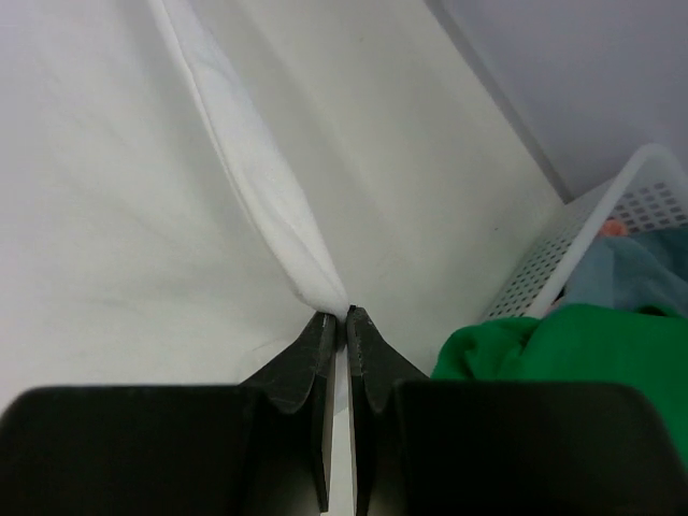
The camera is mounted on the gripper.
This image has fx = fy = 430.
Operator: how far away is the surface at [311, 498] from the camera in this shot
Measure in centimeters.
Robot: About 7.2 cm
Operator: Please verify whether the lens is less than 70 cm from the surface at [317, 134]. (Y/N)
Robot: Y
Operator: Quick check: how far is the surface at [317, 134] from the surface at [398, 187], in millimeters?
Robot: About 87 mm
